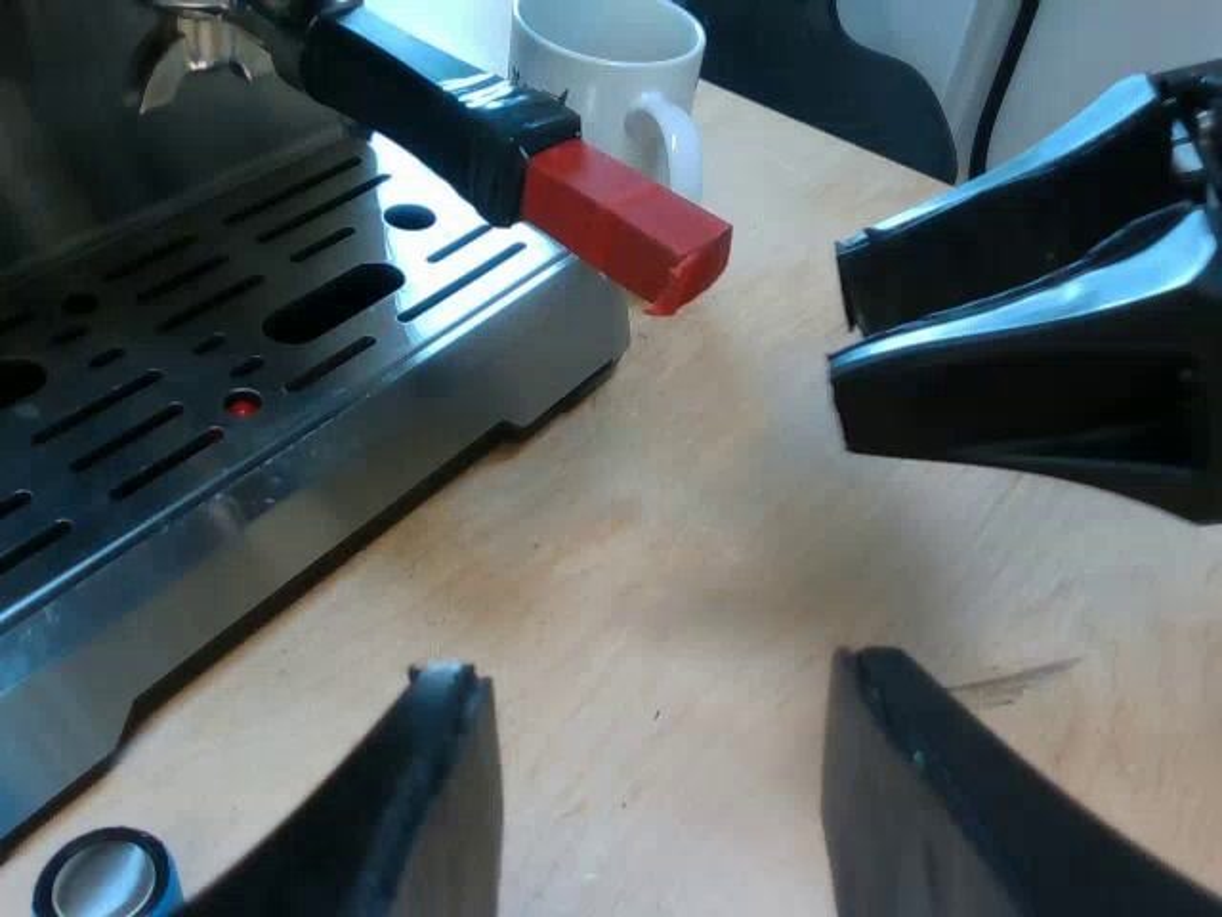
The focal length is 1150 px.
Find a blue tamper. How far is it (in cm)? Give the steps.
Location: (105, 879)
Edge pixels: (42, 872), (174, 872)
Size in the image = 174 - 42 = 132 px
Actual size ≈ 2.4 cm
Depth = focal length × actual size / size in the image = 1150 × 2.4 / 132 = 20.9 cm
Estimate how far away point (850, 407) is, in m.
0.231
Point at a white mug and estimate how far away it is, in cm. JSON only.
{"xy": [611, 77], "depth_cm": 45.5}
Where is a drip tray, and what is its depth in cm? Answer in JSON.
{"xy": [230, 363], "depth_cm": 34.7}
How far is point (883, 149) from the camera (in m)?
1.027
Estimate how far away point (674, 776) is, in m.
0.333
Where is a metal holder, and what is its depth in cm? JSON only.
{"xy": [201, 58], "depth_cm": 32.8}
